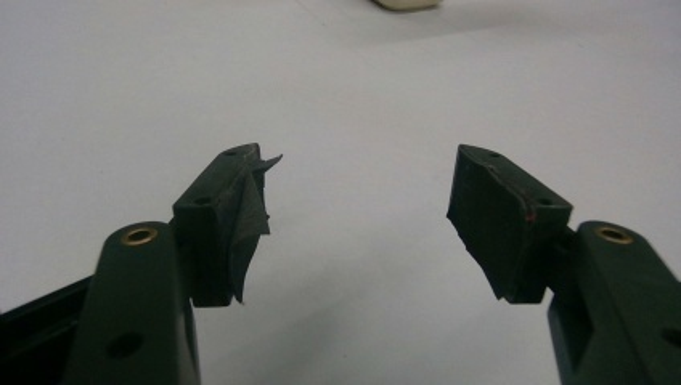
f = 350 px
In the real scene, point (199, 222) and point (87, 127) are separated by 152 mm, point to point.
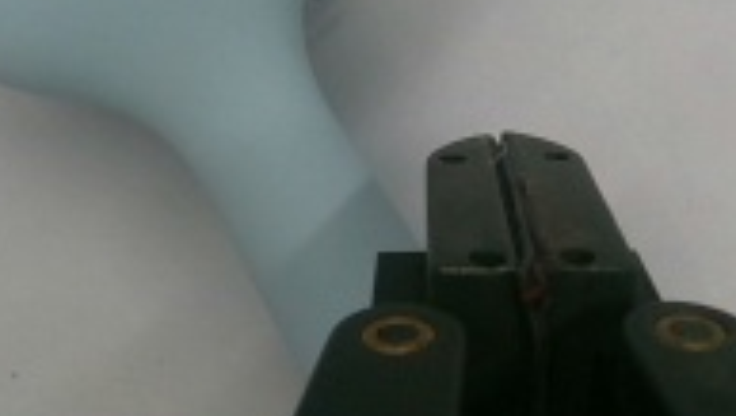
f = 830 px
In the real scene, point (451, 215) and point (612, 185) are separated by 50 mm, point to point.
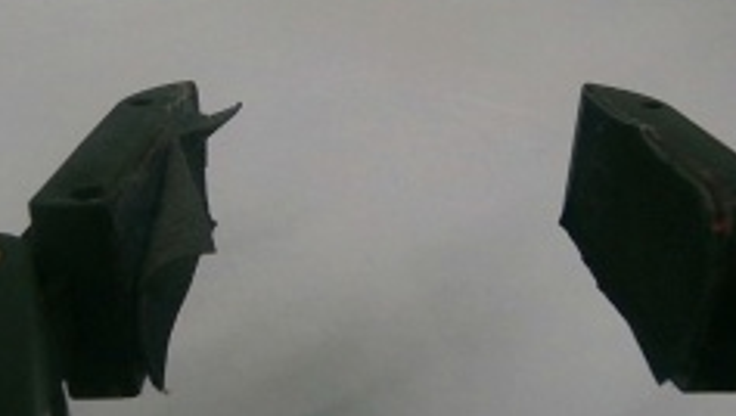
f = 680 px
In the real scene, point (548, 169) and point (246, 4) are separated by 107 mm, point to point.
